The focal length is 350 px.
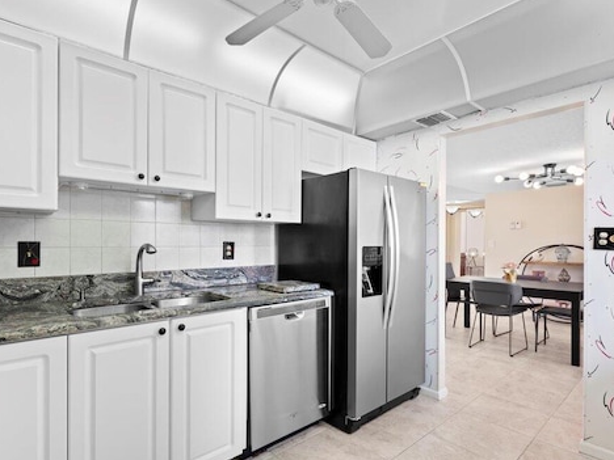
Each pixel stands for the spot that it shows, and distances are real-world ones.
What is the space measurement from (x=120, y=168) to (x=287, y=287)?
119 cm

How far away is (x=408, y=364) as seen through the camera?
2.75 m

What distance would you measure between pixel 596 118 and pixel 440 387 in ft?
7.04

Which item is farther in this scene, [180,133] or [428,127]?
[428,127]

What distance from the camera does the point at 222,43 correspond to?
7.15ft

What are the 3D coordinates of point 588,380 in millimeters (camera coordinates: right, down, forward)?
(1683, 912, 2201)

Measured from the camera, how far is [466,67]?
8.17ft

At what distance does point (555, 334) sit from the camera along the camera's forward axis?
503 centimetres

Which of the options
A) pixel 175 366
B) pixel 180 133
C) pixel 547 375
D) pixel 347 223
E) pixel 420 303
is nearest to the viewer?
pixel 175 366

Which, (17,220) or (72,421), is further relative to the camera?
(17,220)

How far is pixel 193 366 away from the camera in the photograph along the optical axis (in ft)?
5.56

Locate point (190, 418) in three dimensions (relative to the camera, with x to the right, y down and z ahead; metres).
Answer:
(-0.58, 0.93, 1.68)

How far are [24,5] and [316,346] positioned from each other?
2.36 meters

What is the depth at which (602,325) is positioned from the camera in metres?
2.16

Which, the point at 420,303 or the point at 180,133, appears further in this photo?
the point at 420,303

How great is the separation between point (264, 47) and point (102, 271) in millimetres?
1735

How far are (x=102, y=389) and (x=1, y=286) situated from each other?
31.4 inches

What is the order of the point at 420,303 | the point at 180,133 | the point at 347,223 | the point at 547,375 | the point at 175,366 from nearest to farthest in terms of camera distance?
the point at 175,366
the point at 180,133
the point at 347,223
the point at 420,303
the point at 547,375

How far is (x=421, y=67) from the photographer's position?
8.75ft

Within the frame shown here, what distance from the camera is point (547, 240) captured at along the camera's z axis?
681 centimetres

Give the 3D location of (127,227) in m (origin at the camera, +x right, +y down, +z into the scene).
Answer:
(-1.09, -0.01, 2.08)

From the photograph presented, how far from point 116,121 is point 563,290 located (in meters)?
4.43

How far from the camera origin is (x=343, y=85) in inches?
114
